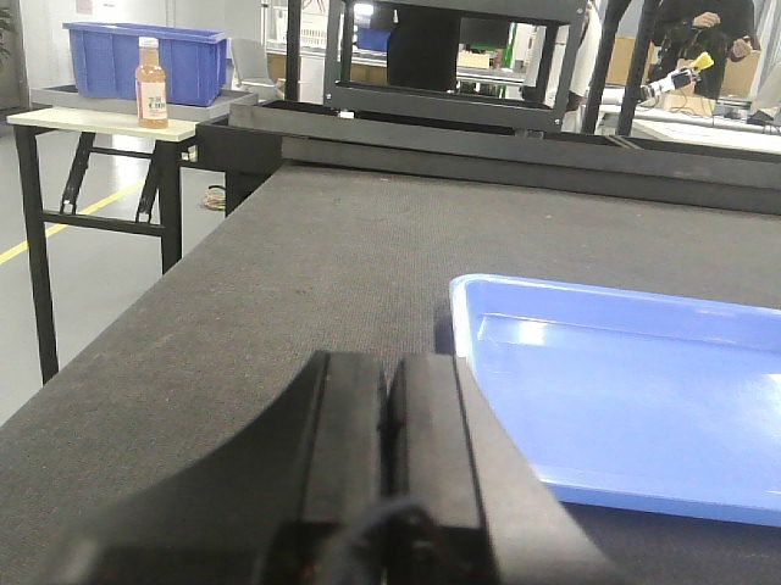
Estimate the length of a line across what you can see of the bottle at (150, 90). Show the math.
Actual span ≈ 19.7 cm
Opposite edges: (148, 36), (153, 128)
Apparent span = √((153 − 148)² + (128 − 36)²) = 92 px
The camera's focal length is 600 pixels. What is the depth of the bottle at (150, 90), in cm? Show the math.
Depth = focal length × actual span / apparent span = 600 × 19.7 / 92 = 128.5 cm
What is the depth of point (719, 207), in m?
1.061
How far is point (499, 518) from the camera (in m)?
0.072
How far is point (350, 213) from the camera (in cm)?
79.4
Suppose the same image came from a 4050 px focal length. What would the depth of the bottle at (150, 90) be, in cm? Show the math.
Depth = focal length × actual span / apparent span = 4050 × 19.7 / 92 = 867.2 cm
